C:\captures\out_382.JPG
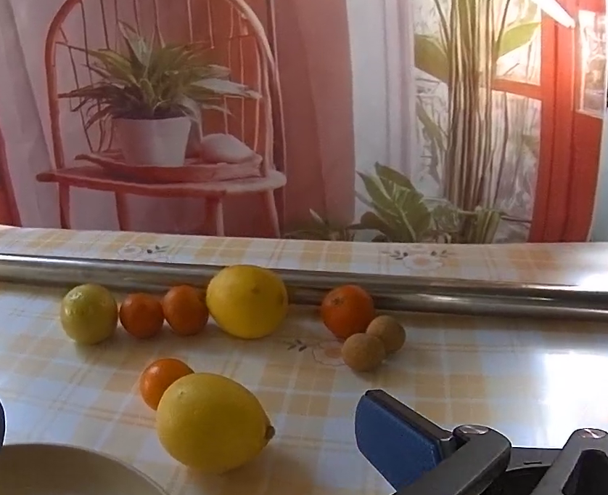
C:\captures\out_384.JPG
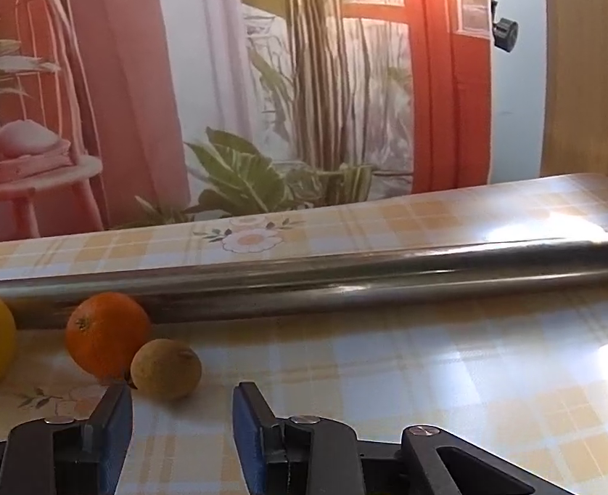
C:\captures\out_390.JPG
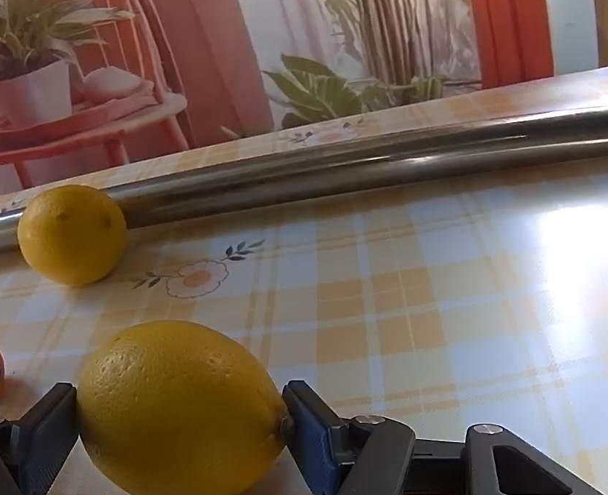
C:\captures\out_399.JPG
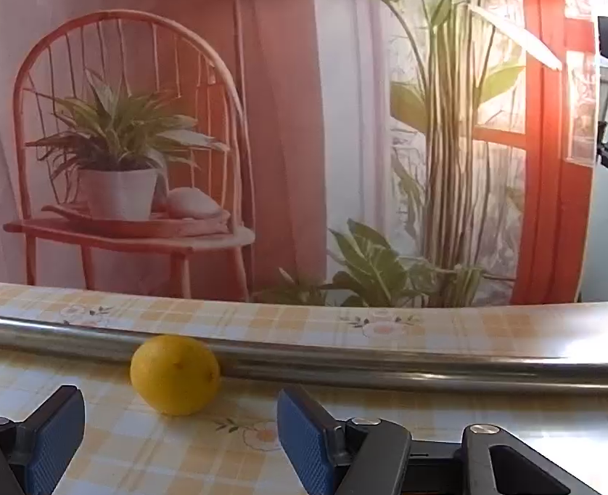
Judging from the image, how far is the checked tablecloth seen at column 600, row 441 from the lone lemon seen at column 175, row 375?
Roughly 0.289 m.
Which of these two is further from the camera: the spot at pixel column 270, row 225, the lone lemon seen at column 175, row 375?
That would be the spot at pixel column 270, row 225.
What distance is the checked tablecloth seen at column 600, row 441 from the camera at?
Somewhere near 0.308 m.
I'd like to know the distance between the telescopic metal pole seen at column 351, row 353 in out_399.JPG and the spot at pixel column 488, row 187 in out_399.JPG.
approx 0.430 m
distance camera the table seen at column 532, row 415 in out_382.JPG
Roughly 0.322 m.
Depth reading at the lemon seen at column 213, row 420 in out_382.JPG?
Depth: 0.268 m.
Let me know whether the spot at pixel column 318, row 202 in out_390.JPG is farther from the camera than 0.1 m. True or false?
True
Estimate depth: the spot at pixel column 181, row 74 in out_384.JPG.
It's roughly 0.611 m from the lens.
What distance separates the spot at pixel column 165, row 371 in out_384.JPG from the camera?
The camera is 0.207 m from the spot at pixel column 165, row 371 in out_384.JPG.
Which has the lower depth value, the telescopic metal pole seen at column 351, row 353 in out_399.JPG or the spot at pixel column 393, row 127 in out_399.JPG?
The telescopic metal pole seen at column 351, row 353 in out_399.JPG is closer.
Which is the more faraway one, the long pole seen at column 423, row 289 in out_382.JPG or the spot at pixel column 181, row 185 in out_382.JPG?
The spot at pixel column 181, row 185 in out_382.JPG, it's more distant.
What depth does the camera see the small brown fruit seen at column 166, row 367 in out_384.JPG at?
Maybe 0.207 m.
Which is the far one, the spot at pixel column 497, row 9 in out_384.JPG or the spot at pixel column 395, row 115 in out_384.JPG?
The spot at pixel column 497, row 9 in out_384.JPG is farther.
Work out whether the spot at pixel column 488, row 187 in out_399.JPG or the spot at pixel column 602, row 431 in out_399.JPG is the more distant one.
the spot at pixel column 488, row 187 in out_399.JPG
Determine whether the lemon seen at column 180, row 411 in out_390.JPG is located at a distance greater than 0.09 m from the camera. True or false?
True
